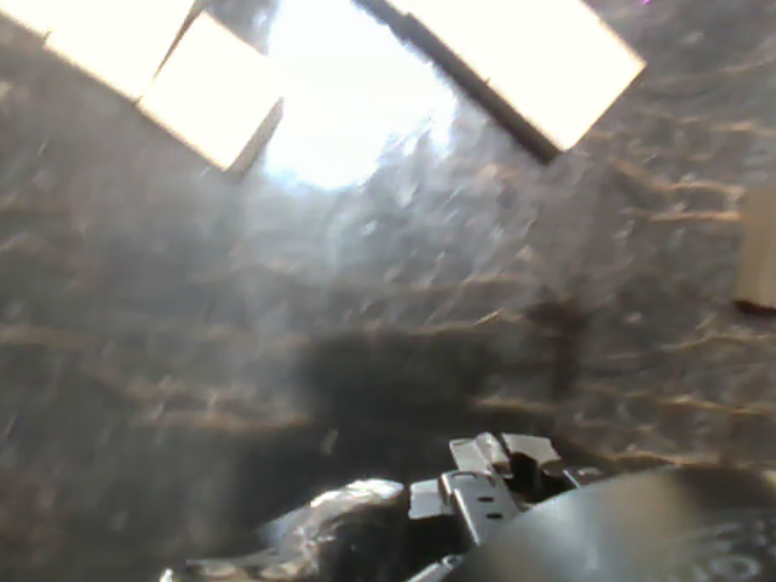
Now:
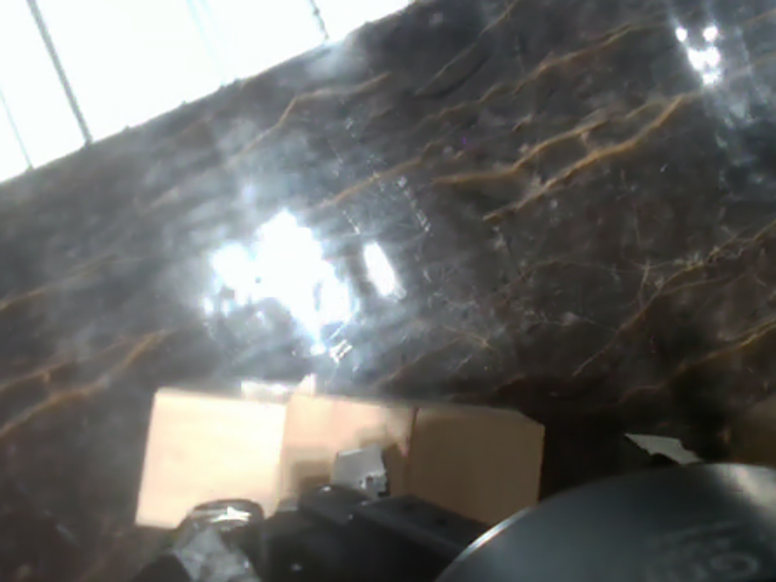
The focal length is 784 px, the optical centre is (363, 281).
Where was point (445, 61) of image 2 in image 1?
out of view
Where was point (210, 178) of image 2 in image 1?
out of view
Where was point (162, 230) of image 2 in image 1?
out of view
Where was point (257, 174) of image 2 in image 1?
out of view
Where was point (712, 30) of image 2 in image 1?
out of view
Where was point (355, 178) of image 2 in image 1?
out of view
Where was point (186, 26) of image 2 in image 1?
out of view
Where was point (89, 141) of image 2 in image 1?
out of view
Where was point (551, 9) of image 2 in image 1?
out of view
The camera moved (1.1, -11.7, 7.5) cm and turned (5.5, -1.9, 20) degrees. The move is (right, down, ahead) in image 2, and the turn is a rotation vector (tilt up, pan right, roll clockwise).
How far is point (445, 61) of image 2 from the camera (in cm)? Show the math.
Match in image 1: out of view, so can't triangulate
Depth ≈ 35.5 cm
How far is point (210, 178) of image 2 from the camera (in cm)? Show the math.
Match in image 1: out of view, so can't triangulate
Depth ≈ 34.9 cm
